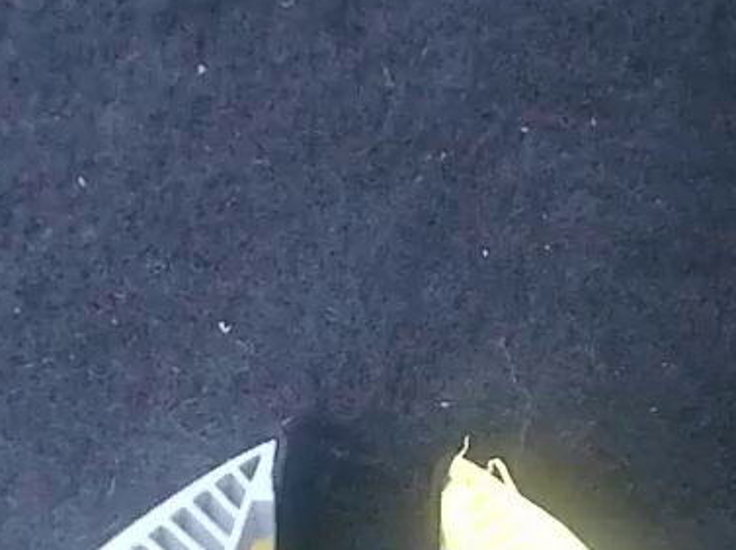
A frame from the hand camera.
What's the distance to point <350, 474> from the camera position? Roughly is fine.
5in

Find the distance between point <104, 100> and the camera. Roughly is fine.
6in

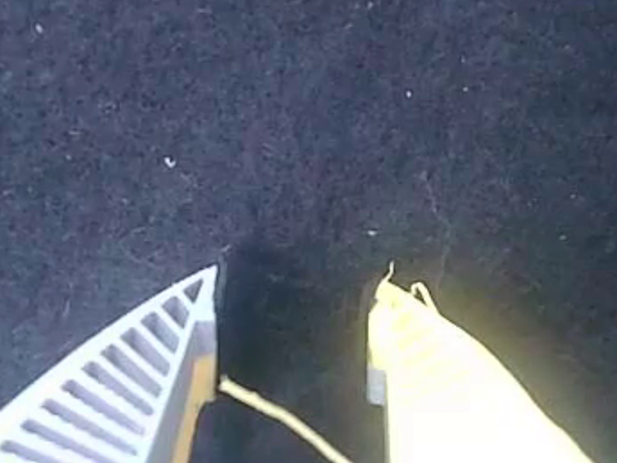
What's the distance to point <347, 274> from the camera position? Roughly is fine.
5in

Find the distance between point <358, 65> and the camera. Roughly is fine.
5in

